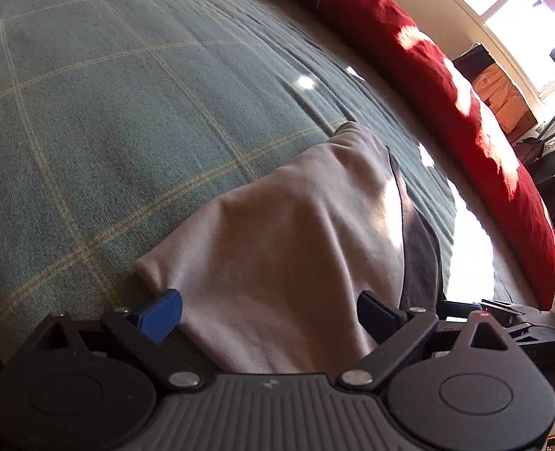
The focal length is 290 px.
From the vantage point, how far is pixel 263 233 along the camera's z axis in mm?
175

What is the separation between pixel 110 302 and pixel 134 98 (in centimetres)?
16.0

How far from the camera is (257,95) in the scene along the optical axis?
0.285 m

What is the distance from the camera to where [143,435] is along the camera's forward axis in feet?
0.135

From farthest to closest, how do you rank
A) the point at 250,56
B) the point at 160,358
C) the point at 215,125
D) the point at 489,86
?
the point at 489,86 → the point at 250,56 → the point at 215,125 → the point at 160,358

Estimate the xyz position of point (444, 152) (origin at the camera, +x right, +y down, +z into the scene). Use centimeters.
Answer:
(39.8, -17.2, 60.6)

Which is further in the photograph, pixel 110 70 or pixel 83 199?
pixel 110 70

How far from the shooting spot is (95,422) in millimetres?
41

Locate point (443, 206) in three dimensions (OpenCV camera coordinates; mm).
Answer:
(287, -33, 449)

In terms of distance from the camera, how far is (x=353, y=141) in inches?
9.86

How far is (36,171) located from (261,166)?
0.564 ft

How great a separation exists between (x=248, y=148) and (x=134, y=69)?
13.2 centimetres

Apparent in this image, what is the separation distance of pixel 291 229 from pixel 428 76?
626 millimetres

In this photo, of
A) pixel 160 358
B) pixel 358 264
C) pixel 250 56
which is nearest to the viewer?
pixel 160 358

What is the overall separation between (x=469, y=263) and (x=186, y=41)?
521 millimetres

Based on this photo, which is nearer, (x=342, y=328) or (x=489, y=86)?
(x=342, y=328)

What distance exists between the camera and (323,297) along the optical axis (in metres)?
0.174

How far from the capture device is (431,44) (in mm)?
687

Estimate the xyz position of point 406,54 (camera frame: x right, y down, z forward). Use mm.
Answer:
(307, -404, 561)

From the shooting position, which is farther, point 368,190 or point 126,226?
point 368,190

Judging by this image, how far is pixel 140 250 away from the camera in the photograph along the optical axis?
15.6cm

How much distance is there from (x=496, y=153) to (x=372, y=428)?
31.20 inches

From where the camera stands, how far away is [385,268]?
209 millimetres
